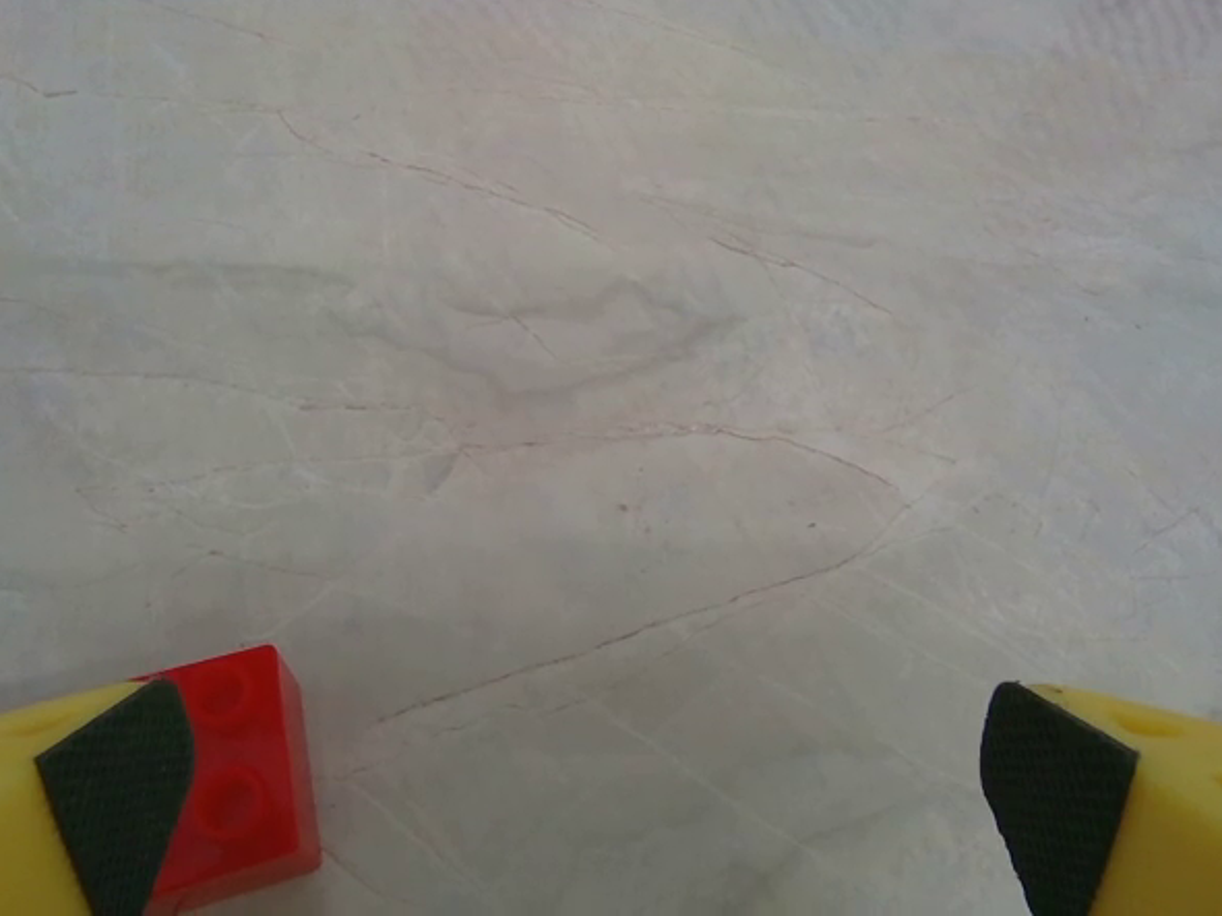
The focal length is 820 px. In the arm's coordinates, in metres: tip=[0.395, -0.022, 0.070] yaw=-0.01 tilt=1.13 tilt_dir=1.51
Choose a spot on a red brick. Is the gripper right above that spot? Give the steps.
Red brick: pixel (240, 774)
Spot straight below the gripper: (556, 831)
Error right in the image ≈ -0.048 m
Error up in the image ≈ 0.004 m
Image right, in the arm's axes = (cos(yaw), sin(yaw)) = (cos(-0.01), sin(-0.01)) = (1.000, -0.010)
Image up, in the arm's axes = (-sin(yaw), cos(yaw)) = (0.010, 1.000)
Move = error right × image right + error up × image up = -0.048 × (1.000, -0.010) + 0.004 × (0.010, 1.000) = (-0.048, 0.004) m
Target = tip + move = (0.395, -0.022) + (-0.048, 0.004) = (0.347, -0.018) m
Distance to move = √((-0.048)² + 0.004²) = 0.048 m
Lined up (within 0.02 m)? 0.048 ≥ 0.02, so no
